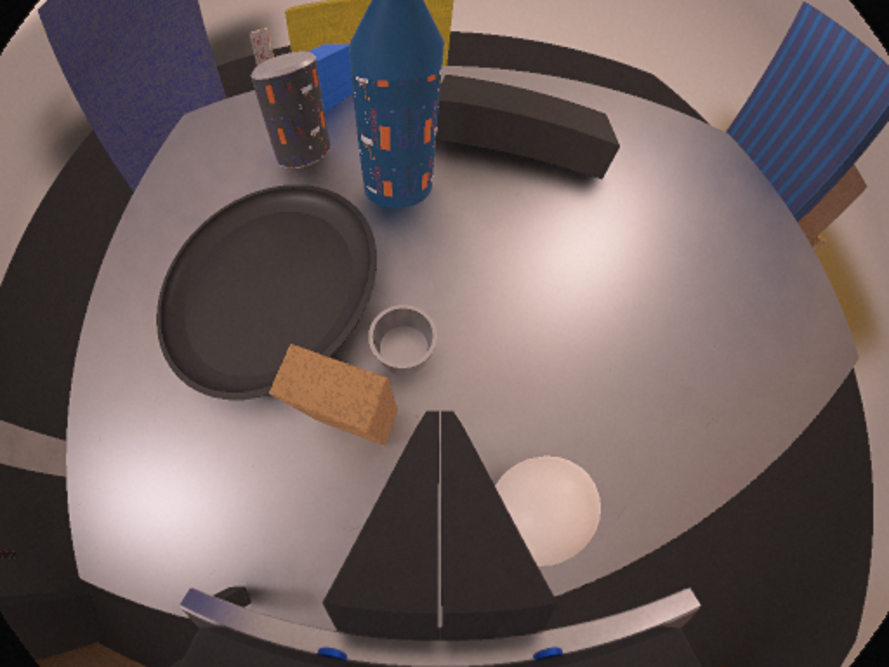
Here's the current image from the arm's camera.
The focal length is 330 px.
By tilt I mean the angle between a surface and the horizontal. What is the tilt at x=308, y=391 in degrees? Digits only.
0
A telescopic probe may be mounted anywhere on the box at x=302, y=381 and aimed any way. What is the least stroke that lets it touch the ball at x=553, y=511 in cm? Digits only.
7.0
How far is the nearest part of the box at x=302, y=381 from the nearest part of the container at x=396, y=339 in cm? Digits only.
2.1
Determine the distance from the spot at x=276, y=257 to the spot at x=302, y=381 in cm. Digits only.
16.3
